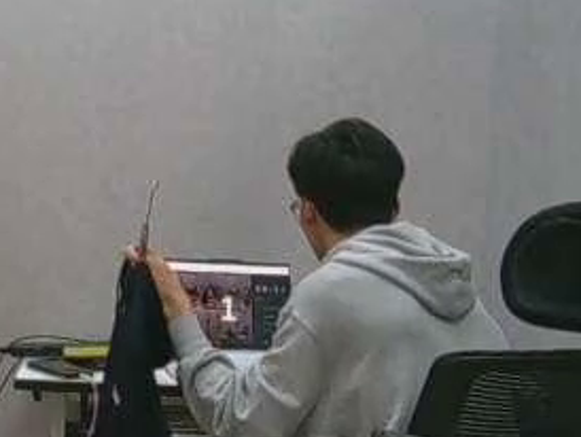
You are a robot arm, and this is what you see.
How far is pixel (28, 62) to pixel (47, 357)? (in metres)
Approximately 0.834 metres.
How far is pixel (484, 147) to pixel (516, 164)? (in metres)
Approximately 0.166 metres.
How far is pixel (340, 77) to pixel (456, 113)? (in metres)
Approximately 0.350 metres.
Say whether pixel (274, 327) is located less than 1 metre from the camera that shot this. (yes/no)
no
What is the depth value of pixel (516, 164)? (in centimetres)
236.3 centimetres or so.
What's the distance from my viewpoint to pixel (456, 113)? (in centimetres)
Its depth is about 249.4 centimetres.
